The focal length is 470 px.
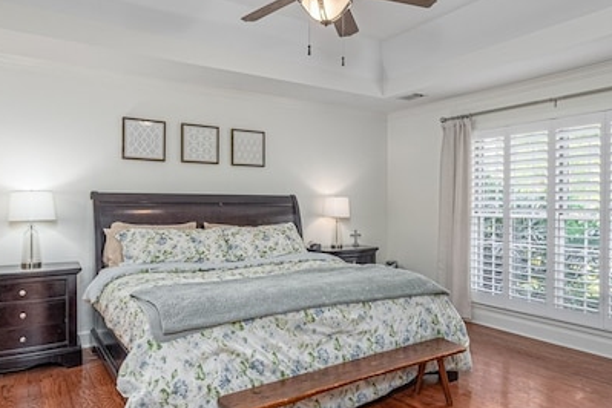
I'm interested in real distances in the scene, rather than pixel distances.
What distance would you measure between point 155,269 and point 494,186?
339 cm

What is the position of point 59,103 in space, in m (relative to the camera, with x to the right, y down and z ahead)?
(-2.14, -0.87, 4.20)

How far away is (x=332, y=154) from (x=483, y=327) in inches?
102

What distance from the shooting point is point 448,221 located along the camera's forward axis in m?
5.16

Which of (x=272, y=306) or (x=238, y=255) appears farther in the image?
(x=238, y=255)

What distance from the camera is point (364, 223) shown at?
6.03m

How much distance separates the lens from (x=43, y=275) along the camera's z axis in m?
3.67

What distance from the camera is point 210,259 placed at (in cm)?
414

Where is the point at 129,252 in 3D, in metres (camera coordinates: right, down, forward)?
(-1.43, 0.40, 3.93)

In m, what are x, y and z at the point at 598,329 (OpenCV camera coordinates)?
(2.51, 1.07, 3.97)

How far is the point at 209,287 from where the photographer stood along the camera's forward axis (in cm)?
282

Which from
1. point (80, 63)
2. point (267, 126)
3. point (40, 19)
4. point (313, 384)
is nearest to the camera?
point (313, 384)

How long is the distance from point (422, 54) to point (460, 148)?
1095mm

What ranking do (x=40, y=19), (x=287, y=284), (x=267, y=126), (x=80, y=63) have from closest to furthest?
(x=287, y=284)
(x=40, y=19)
(x=80, y=63)
(x=267, y=126)

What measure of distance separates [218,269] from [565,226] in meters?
3.09

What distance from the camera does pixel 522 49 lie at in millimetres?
3874

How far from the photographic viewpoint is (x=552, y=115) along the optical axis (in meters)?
4.34

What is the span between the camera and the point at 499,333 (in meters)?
4.64

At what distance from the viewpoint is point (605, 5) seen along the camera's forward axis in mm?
3295

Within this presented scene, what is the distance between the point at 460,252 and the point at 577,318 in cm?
127

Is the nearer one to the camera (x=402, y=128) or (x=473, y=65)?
(x=473, y=65)

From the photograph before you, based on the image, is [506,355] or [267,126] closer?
[506,355]

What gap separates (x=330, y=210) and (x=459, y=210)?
1.41m
